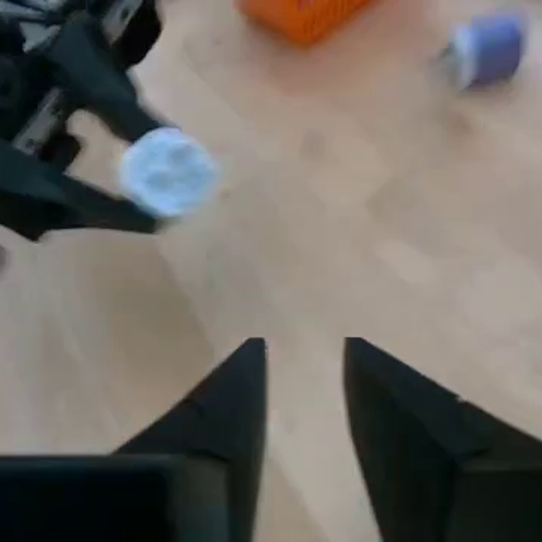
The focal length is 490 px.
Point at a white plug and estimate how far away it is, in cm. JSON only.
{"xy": [169, 170], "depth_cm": 19.3}
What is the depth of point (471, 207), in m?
0.244
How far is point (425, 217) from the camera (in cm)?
25.0
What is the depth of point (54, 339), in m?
0.284
